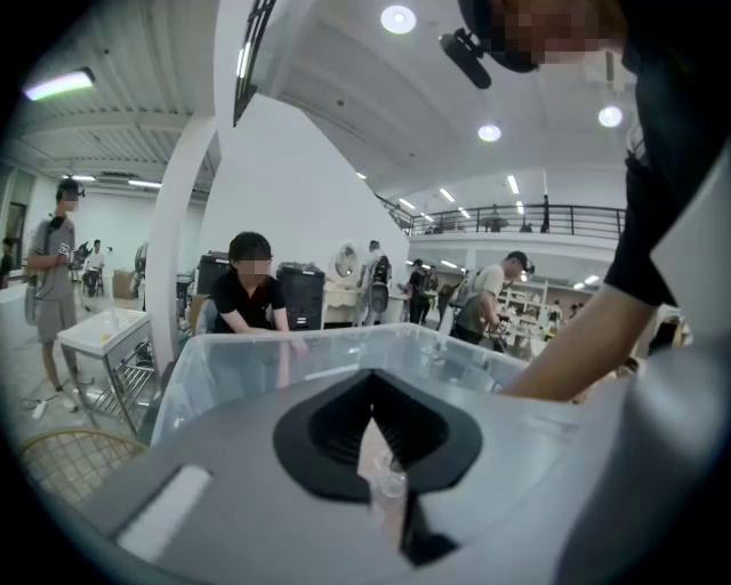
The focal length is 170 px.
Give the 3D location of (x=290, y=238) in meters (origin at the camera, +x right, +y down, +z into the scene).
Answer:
(-1.149, -0.719, 2.429)

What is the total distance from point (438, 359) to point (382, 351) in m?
0.182

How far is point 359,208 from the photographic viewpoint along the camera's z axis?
313.6 centimetres

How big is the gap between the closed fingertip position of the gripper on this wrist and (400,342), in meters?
0.496

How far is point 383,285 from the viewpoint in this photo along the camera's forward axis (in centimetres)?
249.7

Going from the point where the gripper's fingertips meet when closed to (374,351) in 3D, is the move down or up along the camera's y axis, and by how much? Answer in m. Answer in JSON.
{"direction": "down", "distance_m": 0.144}

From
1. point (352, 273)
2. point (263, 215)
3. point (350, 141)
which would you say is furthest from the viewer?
point (350, 141)

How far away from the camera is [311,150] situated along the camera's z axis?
92.38 inches

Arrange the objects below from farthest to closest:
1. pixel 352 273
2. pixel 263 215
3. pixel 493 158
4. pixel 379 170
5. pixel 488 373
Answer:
pixel 379 170
pixel 493 158
pixel 352 273
pixel 263 215
pixel 488 373

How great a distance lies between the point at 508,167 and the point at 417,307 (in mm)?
5518

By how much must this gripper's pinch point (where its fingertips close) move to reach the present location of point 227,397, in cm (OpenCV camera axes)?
(-28.8, 17.1, 14.5)

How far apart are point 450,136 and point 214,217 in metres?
6.386

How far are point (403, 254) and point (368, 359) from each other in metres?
3.904

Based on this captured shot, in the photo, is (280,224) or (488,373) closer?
(488,373)

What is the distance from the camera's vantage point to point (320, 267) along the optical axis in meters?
2.816

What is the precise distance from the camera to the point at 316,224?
2666 millimetres

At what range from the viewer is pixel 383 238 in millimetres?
3639

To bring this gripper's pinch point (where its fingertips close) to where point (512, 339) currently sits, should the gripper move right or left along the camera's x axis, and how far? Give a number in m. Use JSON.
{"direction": "right", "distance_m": 3.938}

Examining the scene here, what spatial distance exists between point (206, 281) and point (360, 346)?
177.7cm

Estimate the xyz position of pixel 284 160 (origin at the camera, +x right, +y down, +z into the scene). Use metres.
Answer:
(-1.246, -1.909, 2.139)

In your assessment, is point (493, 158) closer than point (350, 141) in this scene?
Yes

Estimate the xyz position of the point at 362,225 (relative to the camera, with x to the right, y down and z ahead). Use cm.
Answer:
(-8.4, -117.2, 324.8)

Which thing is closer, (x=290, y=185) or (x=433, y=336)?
(x=433, y=336)

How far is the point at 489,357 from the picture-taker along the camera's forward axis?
39.0 cm

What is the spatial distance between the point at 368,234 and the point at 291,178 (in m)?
1.721

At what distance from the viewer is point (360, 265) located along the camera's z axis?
3.328m

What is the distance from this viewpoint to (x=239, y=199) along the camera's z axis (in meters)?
1.878
